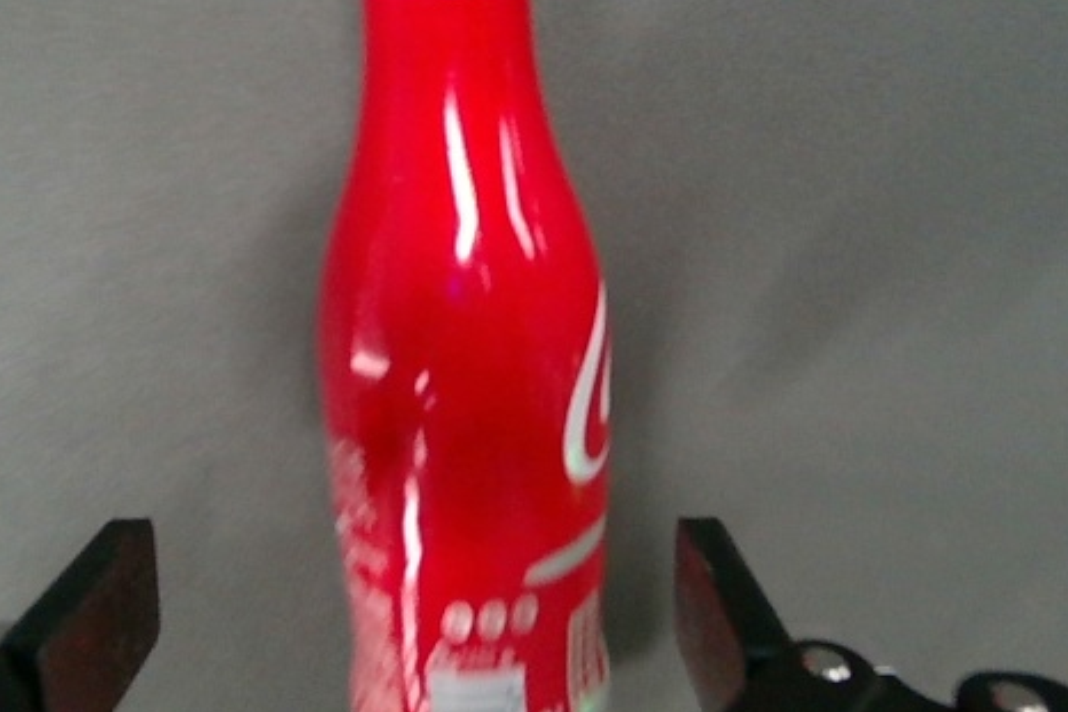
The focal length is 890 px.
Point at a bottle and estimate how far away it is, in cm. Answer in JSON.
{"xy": [464, 317], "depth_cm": 12.6}
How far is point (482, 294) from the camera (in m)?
0.126
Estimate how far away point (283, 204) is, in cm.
16.5
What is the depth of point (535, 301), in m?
0.129
